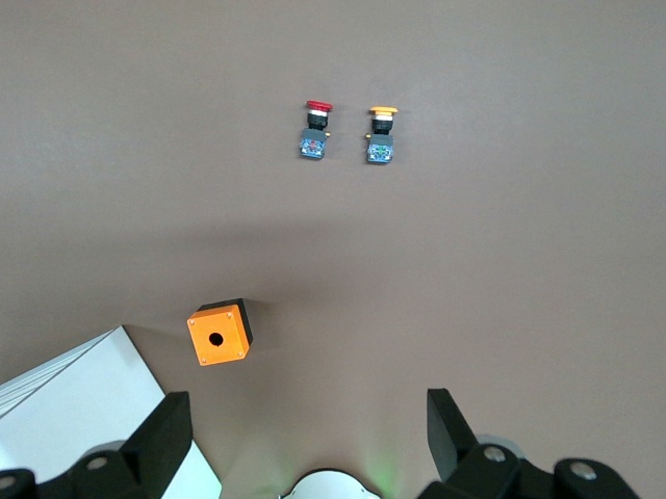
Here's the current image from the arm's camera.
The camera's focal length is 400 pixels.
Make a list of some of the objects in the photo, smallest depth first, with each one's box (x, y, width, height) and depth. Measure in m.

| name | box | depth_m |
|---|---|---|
| small toy figure | [300, 101, 33, 59] | 0.567 |
| small toy figure | [366, 106, 32, 58] | 0.571 |
| orange and black cube | [187, 298, 66, 68] | 0.601 |

